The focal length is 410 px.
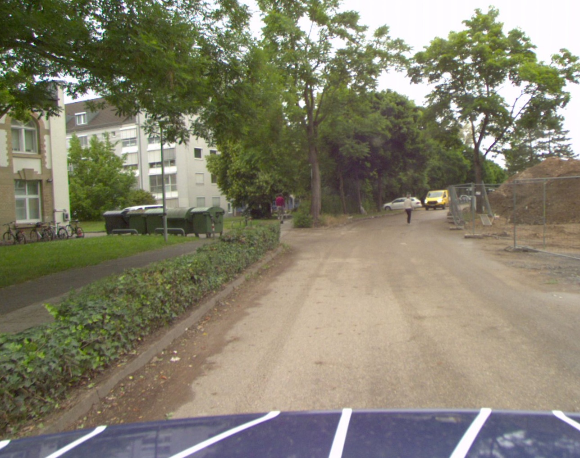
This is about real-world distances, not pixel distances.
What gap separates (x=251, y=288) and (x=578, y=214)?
52.1ft

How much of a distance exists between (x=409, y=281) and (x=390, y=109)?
25.6 m

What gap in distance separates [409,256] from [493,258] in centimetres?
235

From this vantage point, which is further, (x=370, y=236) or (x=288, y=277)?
(x=370, y=236)

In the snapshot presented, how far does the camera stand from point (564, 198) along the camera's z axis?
18.3m

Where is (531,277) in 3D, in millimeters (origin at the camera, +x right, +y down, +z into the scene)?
(4995, 1005, 7871)

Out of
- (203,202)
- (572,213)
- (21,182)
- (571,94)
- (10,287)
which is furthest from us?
(203,202)

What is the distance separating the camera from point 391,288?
7.72m

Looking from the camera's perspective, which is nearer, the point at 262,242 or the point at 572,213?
the point at 262,242

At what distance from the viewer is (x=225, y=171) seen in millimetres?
39714

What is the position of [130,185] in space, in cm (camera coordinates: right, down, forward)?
(-1457, -416, 4104)

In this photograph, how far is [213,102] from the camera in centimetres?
735

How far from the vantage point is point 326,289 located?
792 centimetres

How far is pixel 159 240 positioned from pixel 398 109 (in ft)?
71.3

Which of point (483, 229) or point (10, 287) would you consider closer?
point (10, 287)

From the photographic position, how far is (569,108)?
16.8 m

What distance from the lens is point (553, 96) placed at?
17005 mm

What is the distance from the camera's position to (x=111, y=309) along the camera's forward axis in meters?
4.57

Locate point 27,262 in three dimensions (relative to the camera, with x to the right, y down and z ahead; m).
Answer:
(-7.34, 0.91, 13.08)

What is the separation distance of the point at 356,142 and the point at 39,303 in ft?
56.9

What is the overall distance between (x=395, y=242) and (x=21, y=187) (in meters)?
20.1

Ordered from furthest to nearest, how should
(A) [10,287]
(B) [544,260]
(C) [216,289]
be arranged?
(B) [544,260], (A) [10,287], (C) [216,289]

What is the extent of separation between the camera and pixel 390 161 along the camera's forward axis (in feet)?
110
